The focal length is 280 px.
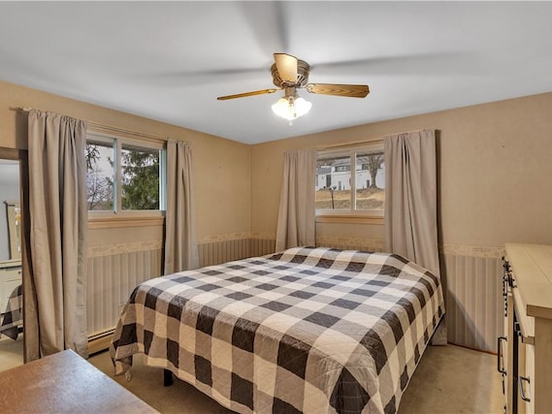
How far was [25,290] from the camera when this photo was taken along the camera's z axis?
2.28 meters

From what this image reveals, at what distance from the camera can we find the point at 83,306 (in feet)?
8.25

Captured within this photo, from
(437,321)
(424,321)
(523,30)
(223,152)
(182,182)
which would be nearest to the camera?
(523,30)

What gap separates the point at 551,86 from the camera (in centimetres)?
220

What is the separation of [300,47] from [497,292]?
2.68 meters

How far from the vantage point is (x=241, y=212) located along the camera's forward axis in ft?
13.9

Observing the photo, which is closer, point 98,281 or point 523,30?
point 523,30

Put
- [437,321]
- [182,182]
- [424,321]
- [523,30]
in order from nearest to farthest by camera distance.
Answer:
1. [523,30]
2. [424,321]
3. [437,321]
4. [182,182]

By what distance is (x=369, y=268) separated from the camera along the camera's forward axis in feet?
8.80

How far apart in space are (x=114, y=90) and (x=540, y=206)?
3.73 meters

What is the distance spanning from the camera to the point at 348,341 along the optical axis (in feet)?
4.30

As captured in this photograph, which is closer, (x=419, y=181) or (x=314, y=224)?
(x=419, y=181)

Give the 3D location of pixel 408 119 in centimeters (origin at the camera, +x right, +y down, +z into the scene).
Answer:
(142, -93, 296)

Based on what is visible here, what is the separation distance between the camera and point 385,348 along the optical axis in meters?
1.40

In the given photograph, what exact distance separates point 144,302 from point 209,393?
31.6 inches

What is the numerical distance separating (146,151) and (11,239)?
1445 mm

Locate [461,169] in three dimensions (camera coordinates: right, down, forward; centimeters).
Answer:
(181, -37, 269)

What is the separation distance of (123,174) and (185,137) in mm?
852

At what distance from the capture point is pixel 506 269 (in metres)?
2.04

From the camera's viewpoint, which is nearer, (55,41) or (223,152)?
(55,41)

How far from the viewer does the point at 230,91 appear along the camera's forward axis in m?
2.36

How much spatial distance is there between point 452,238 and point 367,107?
1.56 m

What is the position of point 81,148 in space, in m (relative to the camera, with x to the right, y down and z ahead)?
(-1.73, -0.52, 2.52)
